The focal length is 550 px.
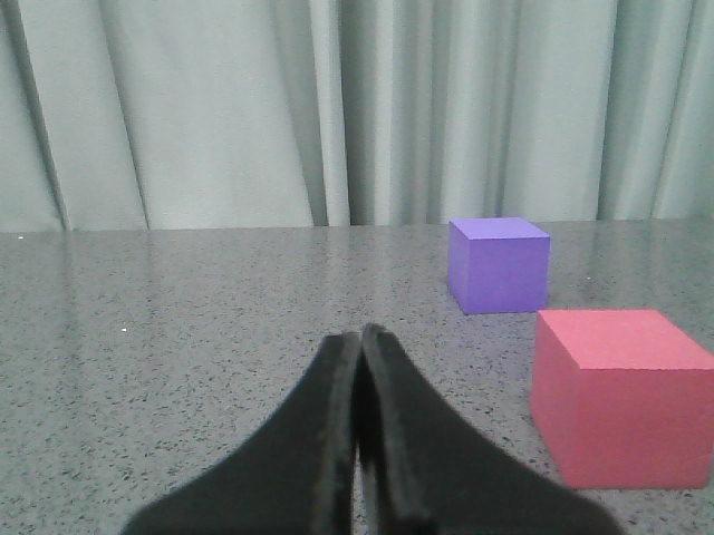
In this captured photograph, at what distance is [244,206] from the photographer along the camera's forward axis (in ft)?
2.18

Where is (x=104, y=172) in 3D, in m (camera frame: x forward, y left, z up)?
(0.637, 0.294, 0.082)

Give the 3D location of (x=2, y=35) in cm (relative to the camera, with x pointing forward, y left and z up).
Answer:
(58.3, 37.6, 22.0)

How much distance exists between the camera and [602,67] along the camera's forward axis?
2.059 ft

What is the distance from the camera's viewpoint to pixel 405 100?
644 millimetres

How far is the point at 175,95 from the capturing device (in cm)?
62.2

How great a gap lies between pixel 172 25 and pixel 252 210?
220mm

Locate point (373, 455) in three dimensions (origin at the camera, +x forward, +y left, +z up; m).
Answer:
(0.091, -0.003, -0.035)

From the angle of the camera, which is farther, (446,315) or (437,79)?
(437,79)

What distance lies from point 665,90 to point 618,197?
133 millimetres

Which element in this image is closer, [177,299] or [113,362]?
[113,362]

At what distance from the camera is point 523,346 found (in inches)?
14.35

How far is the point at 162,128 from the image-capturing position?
0.63 m

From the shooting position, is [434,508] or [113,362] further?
[113,362]

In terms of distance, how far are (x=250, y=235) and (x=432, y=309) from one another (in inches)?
11.13

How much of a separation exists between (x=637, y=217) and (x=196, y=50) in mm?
563

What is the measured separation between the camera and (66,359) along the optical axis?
356 mm

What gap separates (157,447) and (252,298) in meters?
0.19

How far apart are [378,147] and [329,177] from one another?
0.226 feet

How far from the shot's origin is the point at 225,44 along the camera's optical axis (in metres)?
0.60

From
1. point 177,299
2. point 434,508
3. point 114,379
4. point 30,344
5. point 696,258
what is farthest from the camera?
point 696,258

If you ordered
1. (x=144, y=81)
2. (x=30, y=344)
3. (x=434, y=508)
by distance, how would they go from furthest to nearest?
(x=144, y=81), (x=30, y=344), (x=434, y=508)

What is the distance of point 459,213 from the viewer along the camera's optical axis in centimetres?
67.9
